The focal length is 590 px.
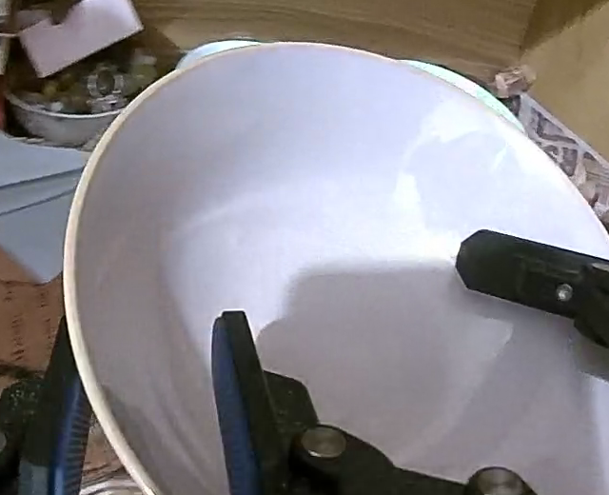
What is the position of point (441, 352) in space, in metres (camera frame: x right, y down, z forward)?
(0.043, 0.032, 0.176)

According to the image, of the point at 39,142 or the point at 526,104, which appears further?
the point at 526,104

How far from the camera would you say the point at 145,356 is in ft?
0.41

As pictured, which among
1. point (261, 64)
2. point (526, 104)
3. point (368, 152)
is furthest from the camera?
point (526, 104)

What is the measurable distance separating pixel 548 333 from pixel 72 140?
288 mm

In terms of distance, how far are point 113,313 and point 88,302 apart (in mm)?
12

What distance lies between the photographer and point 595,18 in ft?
1.61

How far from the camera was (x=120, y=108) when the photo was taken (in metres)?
0.34

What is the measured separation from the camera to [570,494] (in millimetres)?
124

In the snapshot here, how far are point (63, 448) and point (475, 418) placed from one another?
0.392ft

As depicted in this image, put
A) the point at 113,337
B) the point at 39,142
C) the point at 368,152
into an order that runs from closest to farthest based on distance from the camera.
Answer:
the point at 113,337, the point at 368,152, the point at 39,142

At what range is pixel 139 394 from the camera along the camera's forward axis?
114 millimetres

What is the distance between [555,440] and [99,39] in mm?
320

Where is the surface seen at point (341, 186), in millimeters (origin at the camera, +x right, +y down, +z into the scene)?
(12, -19, 184)

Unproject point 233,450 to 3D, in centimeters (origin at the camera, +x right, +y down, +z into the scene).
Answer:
(-1.0, 3.3, 9.0)

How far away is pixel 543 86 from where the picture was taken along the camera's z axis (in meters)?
0.56

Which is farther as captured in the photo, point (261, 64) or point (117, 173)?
point (261, 64)

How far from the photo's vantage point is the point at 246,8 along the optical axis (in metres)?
0.43

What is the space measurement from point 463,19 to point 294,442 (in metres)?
0.54

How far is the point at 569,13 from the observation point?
1.702 ft

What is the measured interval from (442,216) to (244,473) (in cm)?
12.6

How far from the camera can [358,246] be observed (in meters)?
0.19

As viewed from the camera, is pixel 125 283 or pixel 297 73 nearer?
pixel 125 283
